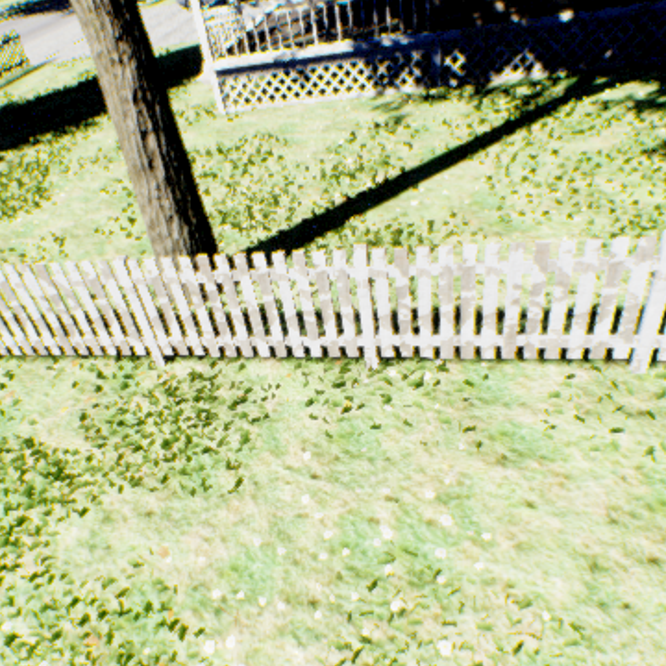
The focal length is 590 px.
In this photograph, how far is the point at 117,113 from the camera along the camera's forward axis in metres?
6.65

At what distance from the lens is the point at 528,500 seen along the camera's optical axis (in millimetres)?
4718

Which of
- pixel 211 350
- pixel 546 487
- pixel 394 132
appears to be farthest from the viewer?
pixel 394 132

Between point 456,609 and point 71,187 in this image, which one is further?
point 71,187

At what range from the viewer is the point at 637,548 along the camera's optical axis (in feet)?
14.0

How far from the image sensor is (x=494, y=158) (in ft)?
33.4

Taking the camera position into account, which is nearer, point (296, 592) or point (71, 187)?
point (296, 592)

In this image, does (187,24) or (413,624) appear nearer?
(413,624)

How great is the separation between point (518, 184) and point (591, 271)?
176 inches

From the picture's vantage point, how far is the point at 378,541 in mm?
4518

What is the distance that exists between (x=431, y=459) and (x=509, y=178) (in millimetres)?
5831

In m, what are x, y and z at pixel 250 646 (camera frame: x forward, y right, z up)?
(3.96, -0.59, -2.25)

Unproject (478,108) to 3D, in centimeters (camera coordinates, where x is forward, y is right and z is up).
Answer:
(1230, 276, 425)

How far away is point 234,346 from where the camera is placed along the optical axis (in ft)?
21.2

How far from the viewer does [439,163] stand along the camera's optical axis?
10.4m

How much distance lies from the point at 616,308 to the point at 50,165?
12.4m

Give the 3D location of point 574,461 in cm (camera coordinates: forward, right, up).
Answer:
(499, 200, -110)

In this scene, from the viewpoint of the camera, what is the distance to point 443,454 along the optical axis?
5.22m

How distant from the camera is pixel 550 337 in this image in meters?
5.69

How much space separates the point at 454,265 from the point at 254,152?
7888 millimetres

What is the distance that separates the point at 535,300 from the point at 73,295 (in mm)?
4751

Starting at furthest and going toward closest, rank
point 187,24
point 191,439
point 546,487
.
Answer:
1. point 187,24
2. point 191,439
3. point 546,487

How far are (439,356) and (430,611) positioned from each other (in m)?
2.89
